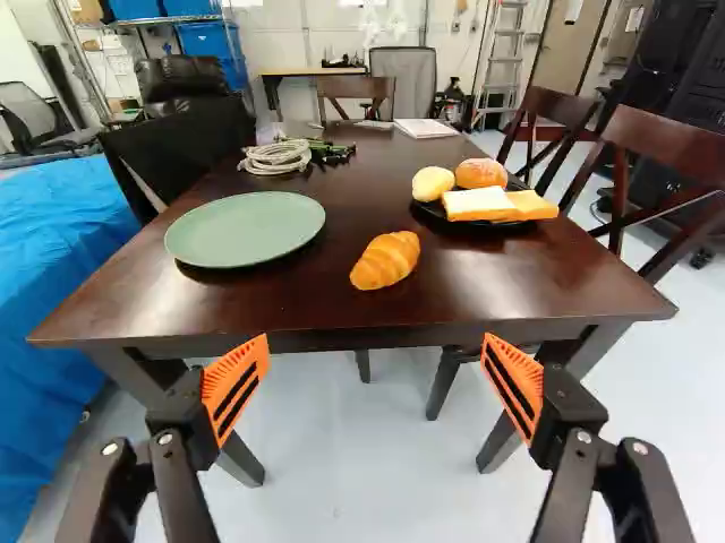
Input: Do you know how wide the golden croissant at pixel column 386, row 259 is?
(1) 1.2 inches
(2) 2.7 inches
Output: 2
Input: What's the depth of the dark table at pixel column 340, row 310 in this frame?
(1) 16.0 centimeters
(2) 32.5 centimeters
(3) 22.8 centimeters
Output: 2
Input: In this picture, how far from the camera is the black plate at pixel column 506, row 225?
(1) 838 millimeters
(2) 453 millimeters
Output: 2
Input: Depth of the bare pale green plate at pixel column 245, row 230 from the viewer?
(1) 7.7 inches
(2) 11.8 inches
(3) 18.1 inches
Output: 3
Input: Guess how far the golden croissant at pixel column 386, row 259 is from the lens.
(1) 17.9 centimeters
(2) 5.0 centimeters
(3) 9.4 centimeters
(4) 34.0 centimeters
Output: 4
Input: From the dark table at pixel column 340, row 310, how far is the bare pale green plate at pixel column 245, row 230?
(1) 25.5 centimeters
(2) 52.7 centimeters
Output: 1
